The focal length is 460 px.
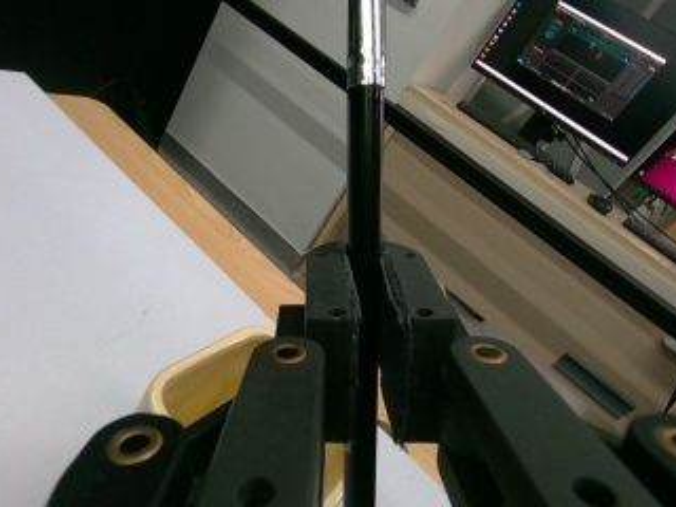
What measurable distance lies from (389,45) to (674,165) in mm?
909

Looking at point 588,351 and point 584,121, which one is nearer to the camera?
point 588,351

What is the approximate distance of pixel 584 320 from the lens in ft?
4.028

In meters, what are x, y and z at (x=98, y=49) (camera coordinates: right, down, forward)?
(-0.645, -0.548, 1.202)

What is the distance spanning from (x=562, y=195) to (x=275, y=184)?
89.6 centimetres

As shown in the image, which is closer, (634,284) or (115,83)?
(634,284)

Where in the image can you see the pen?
[364, 159]

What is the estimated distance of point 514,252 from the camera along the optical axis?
1283mm

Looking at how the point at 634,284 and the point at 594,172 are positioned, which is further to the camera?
the point at 594,172

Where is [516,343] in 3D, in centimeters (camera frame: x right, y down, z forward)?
(51.1, 25.8, 133.5)

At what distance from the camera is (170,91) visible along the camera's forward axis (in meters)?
1.370

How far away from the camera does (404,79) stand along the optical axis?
50.91 inches

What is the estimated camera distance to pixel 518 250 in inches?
50.20

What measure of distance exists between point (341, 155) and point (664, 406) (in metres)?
1.104

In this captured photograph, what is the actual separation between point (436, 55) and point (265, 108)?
0.585 meters

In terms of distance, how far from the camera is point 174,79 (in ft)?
4.445

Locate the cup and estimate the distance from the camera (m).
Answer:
(193,385), 0.198 m

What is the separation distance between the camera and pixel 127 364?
0.294 m

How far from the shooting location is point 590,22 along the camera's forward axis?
1.438 m
